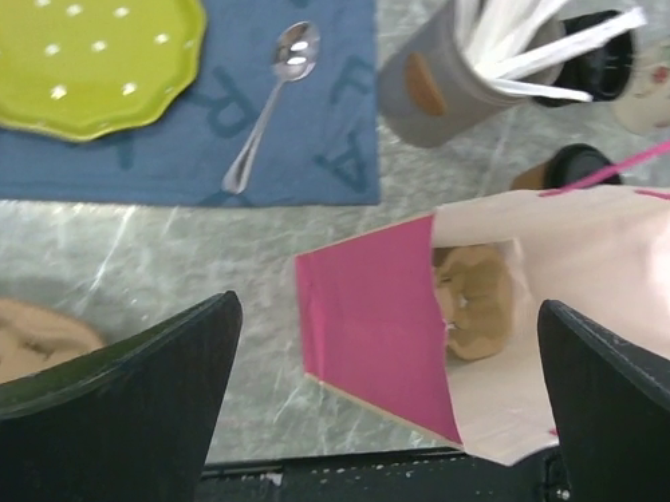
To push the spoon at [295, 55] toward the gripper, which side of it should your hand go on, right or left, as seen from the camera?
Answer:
Left
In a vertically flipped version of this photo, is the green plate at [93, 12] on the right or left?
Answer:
Left
